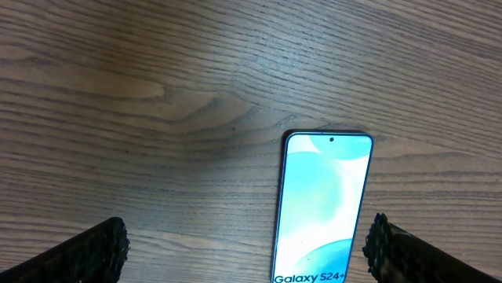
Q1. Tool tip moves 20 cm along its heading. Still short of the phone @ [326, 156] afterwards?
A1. No

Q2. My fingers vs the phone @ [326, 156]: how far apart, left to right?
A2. Probably 2.4 in right.

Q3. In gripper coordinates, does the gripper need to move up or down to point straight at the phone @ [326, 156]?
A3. The gripper should go down.

